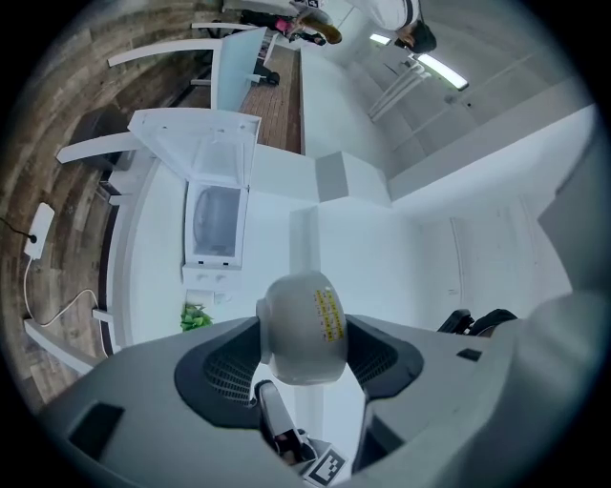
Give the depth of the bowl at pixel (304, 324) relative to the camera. It's about 88 mm away.
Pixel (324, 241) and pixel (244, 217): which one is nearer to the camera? Pixel (244, 217).
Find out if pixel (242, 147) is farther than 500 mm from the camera nope
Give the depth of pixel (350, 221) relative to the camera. It's about 1032 mm away.
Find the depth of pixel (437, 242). It's 1333 mm away.
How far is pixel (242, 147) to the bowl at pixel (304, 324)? About 293 mm apart.
